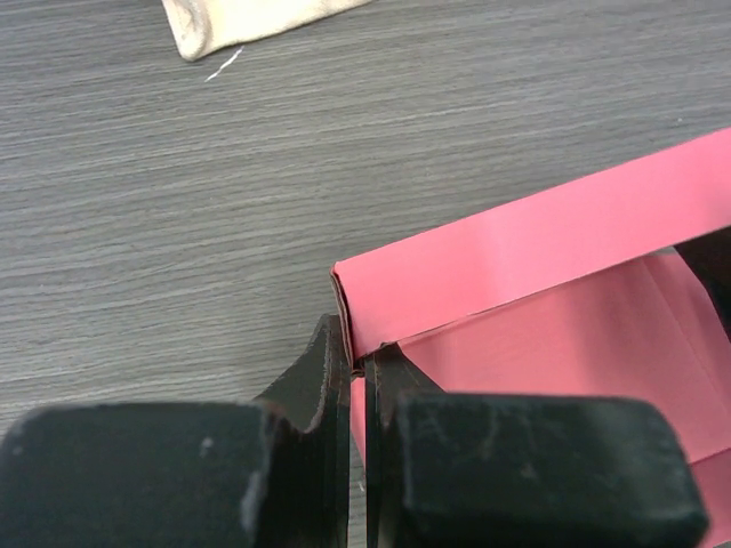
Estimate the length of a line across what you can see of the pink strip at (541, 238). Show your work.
Real size ≈ 2.2 cm
Opposite edges: (527, 197), (557, 285)
Size in the image = √((557 - 527)² + (285 - 197)²) = 93 px
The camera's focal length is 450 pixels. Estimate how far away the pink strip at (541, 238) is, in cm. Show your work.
Depth = focal length · real size / size in the image = 450 · 2.2 / 93 = 10.6 cm
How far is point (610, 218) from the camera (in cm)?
10.5
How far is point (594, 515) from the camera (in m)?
0.029
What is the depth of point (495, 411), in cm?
3.4
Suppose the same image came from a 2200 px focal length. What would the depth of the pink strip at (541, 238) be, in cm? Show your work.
Depth = focal length · real size / size in the image = 2200 · 2.2 / 93 = 52.0 cm
